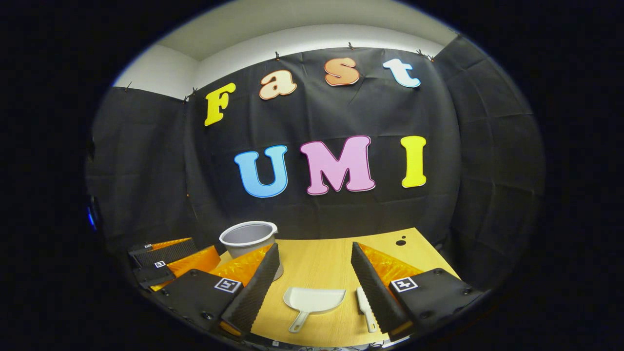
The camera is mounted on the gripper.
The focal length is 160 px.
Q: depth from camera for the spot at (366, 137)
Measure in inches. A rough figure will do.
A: 19 in
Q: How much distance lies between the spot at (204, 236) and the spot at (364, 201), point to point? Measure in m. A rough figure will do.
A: 0.93 m
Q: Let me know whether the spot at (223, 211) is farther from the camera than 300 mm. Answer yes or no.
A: yes
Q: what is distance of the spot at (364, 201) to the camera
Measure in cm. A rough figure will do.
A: 52 cm
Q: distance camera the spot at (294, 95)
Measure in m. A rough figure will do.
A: 0.49 m
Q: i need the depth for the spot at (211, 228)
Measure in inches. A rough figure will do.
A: 28 in
